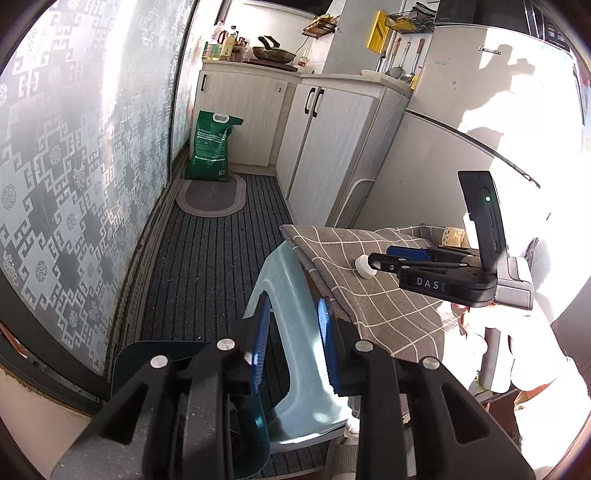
### Determine whether pixel x=319, y=162 is located at a distance greater than 30 cm from the camera.
Yes.

### How far off is pixel x=342, y=148 from whoever took this picture in cm?
About 65.1 cm.

### Tell me the distance between pixel x=199, y=190 and pixel x=246, y=140. (in cm)
About 44.1 cm.

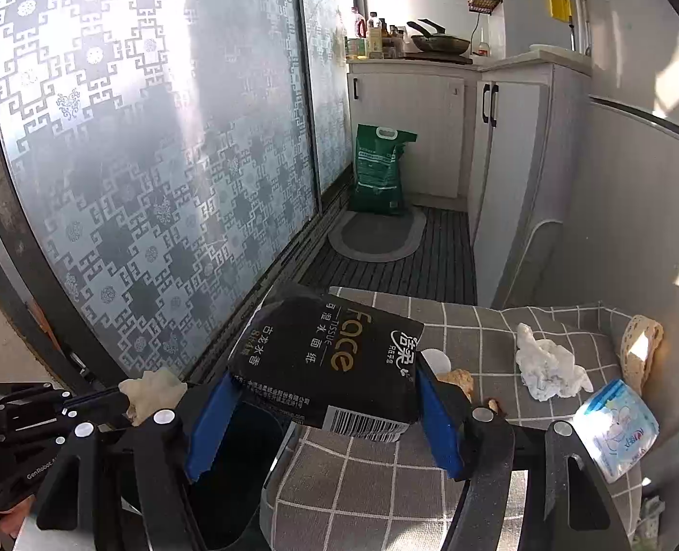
### Determine whether pixel x=372, y=91 is located at a distance greater than 200 cm from the camera.
No.

### How far off is pixel x=177, y=246 from whoever took this picture in cm?
About 49.0 cm.

### Tell me the distance between pixel x=218, y=278 and pixel x=384, y=97. (in cm)
About 107.5 cm.

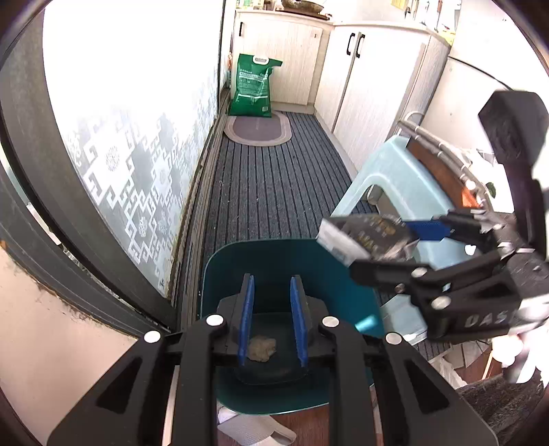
### Determine whether pixel x=138, y=70 is located at a distance greater than 7 cm from the camera.
Yes.

### How far off is pixel x=377, y=61 from whoever took this picture in cm?
About 53.6 cm.

### Tell me the distance between pixel x=420, y=271 and pixel x=377, y=61. (in cm)
About 85.6 cm.

